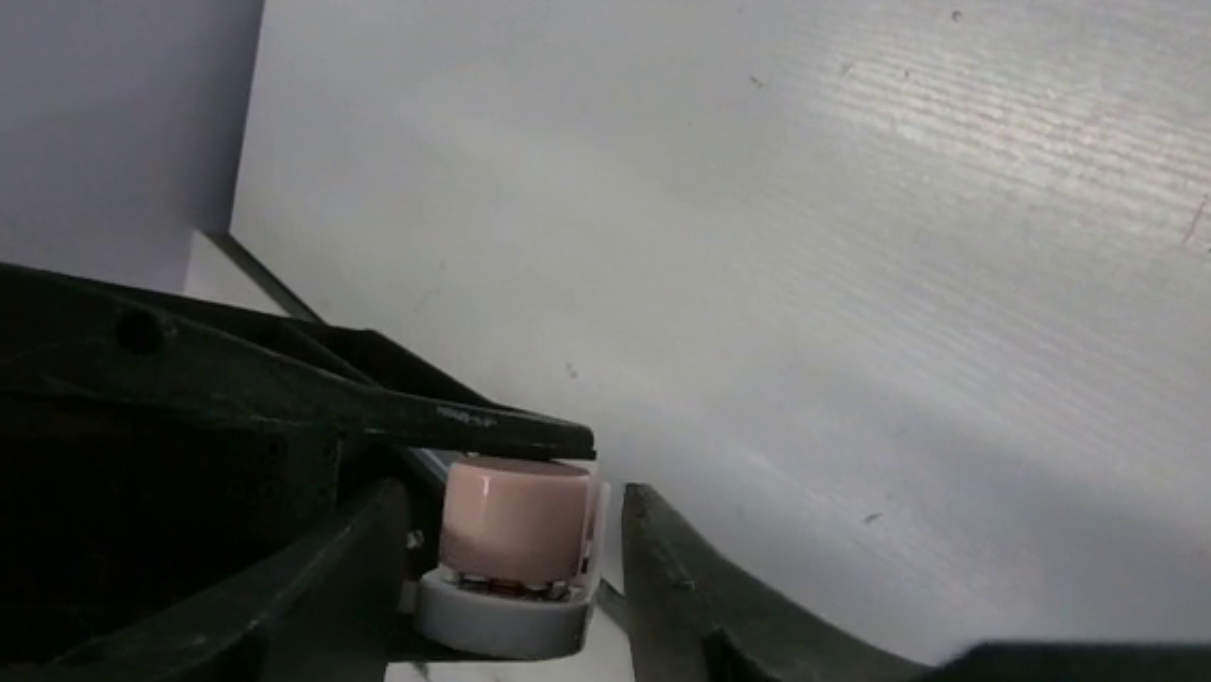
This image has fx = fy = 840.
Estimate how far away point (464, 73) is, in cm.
46.3
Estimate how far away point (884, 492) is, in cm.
31.3
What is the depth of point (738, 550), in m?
0.362
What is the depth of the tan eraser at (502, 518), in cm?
12.9
